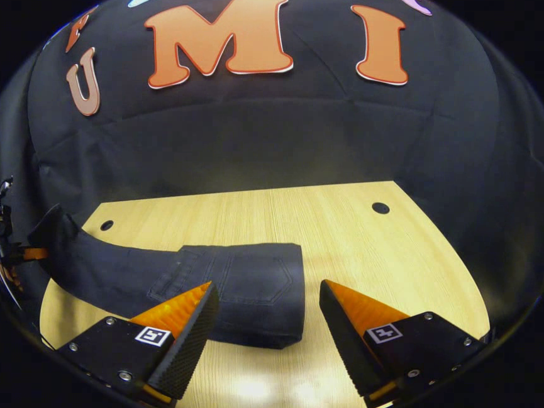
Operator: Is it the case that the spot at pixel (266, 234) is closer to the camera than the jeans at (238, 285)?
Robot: No
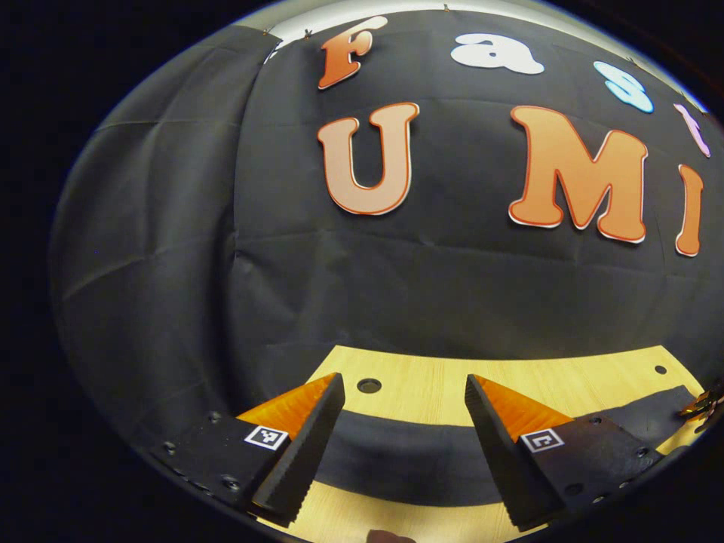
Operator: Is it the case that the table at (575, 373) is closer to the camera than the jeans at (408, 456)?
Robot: No
